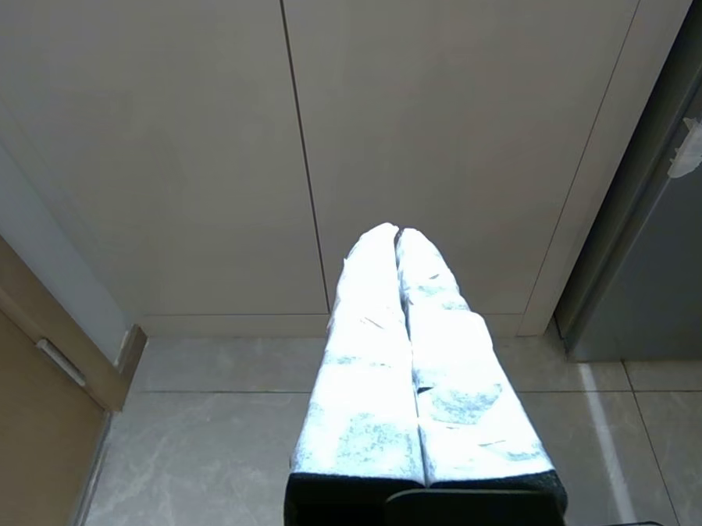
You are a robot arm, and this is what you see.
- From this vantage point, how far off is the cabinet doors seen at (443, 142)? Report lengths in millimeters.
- About 836 millimeters.
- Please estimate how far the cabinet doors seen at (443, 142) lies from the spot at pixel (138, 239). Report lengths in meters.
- My estimate is 0.645 meters.
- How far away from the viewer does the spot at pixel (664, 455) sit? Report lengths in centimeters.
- I'd estimate 107.3 centimeters.
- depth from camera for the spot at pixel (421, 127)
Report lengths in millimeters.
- Estimated at 816 millimeters.
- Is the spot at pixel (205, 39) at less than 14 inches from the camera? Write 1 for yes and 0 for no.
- 0
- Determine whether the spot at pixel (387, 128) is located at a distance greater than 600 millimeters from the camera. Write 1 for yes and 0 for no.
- 1
